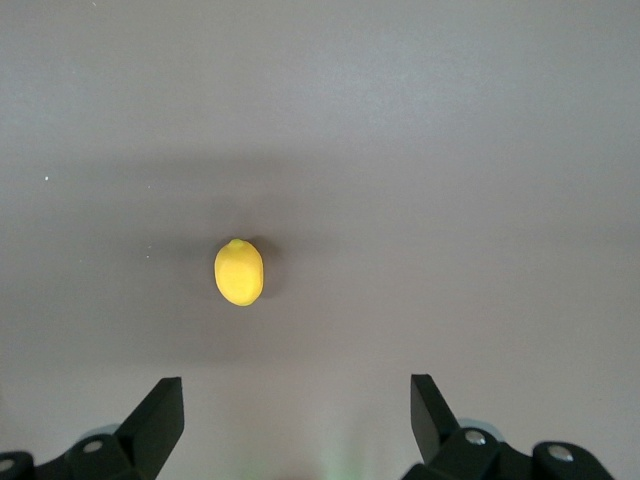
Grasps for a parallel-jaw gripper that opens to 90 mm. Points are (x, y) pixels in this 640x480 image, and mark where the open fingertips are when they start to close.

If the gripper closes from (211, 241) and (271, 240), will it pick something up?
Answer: No

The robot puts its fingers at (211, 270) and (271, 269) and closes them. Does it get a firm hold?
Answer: Yes

